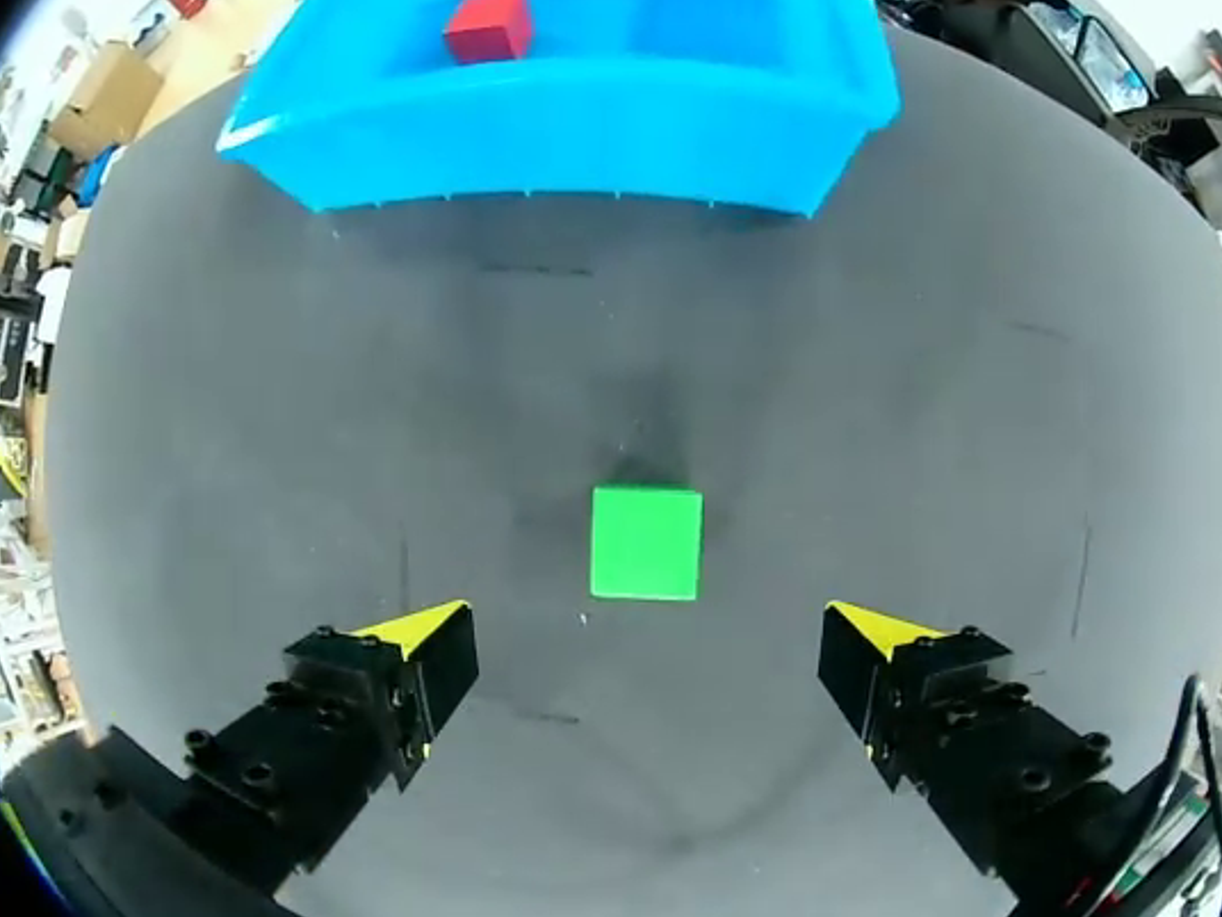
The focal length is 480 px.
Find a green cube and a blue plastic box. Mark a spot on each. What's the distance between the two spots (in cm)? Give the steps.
Green cube: pixel (646, 525), depth ~ 12.5 cm
Blue plastic box: pixel (732, 115), depth ~ 10.9 cm
Offset in the image plane ~ 11.3 cm
Depth offset = 12.5 - 10.9 = 1.6 cm
Distance = sqrt(offset in the image plane**2 + depth offset**2) = sqrt(11.3**2 + 1.6**2) = 11.4 cm
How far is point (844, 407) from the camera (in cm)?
15.7
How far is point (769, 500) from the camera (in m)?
0.154
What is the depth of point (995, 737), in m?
0.050
